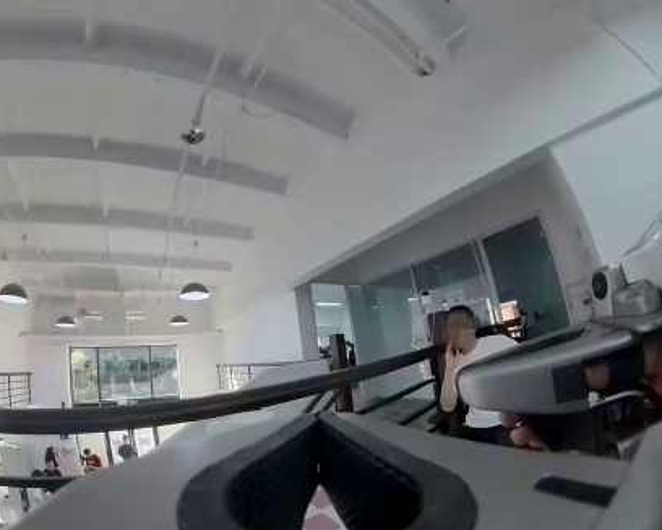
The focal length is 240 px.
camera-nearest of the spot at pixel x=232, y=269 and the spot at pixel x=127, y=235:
spot at pixel x=127, y=235
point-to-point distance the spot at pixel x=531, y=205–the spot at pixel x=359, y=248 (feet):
7.8
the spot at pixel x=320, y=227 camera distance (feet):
10.5
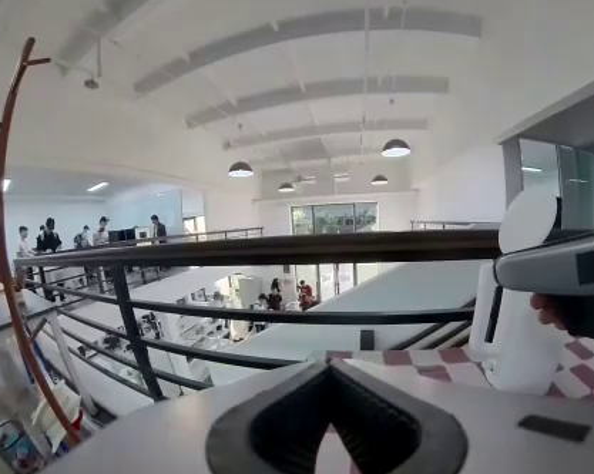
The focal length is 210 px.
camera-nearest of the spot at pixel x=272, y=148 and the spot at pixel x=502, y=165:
spot at pixel x=502, y=165
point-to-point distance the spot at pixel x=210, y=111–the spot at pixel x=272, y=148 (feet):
7.0
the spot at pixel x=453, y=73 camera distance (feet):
9.1
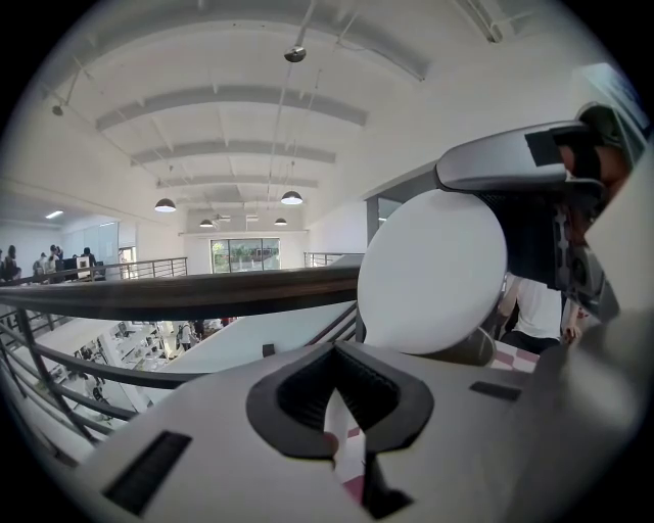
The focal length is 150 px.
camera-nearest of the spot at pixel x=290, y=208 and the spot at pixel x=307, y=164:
spot at pixel x=307, y=164
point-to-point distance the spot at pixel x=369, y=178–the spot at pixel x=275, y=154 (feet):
8.2
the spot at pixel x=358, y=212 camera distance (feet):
11.6
